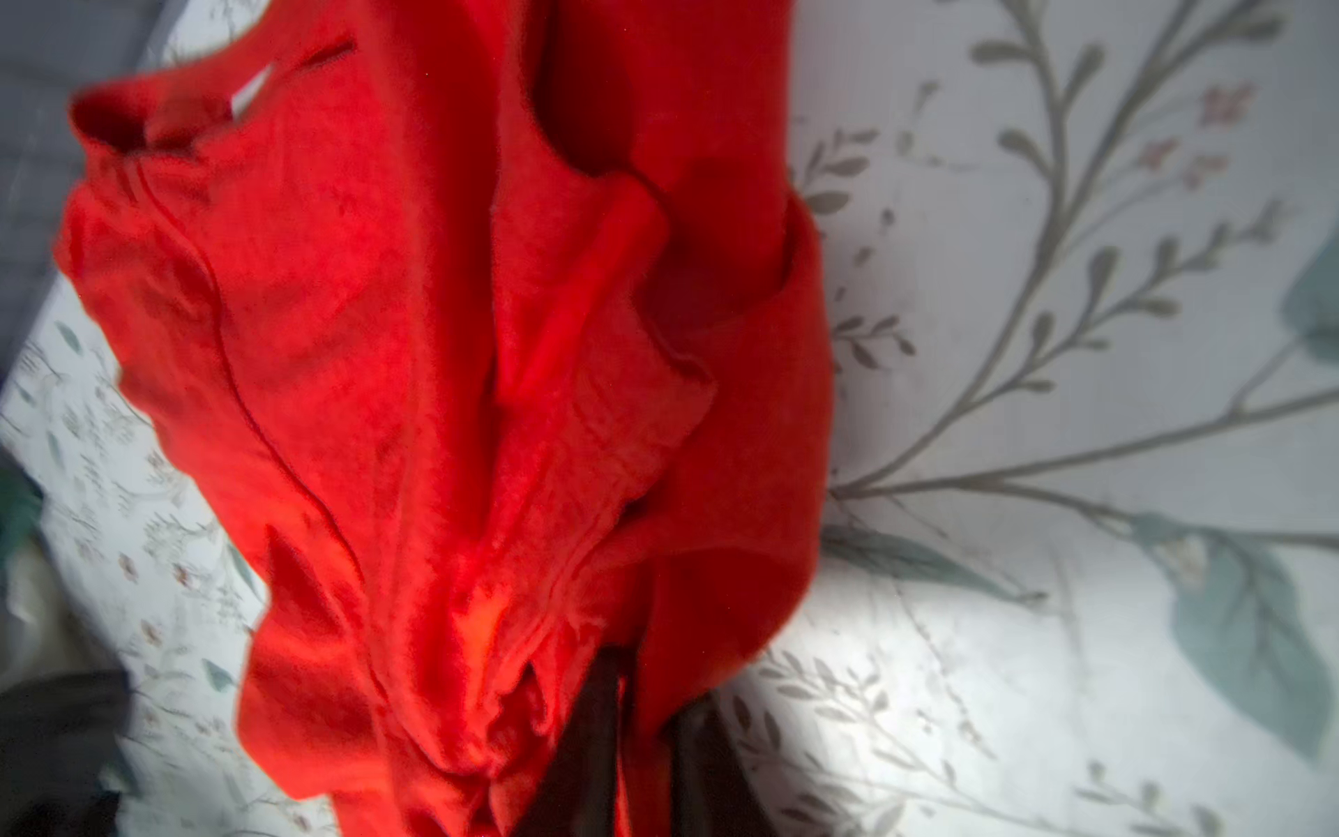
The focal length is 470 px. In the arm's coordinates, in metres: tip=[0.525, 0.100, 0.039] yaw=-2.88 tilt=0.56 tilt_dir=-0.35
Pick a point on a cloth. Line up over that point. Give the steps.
Cloth: at (453, 291)
Where the gripper would land: (685, 611)
Offset right in the picture ≈ -0.048 m
Offset up in the picture ≈ 0.072 m
Picture right, in the arm's axes = (cos(yaw), sin(yaw)) = (cos(-2.88), sin(-2.88)) = (-0.966, -0.259)
Picture up, in the arm's axes = (-sin(yaw), cos(yaw)) = (0.259, -0.966)
Move = offset right × picture right + offset up × picture up = -0.048 × (-0.966, -0.259) + 0.072 × (0.259, -0.966) = (0.065, -0.057) m
Goal = tip + move = (0.525, 0.100) + (0.065, -0.057) = (0.590, 0.043) m
Length of the move = √(0.065² + (-0.057)²) = 0.086 m
Lined up to begin with (within 0.02 m)? 0.086 ≥ 0.02, so no
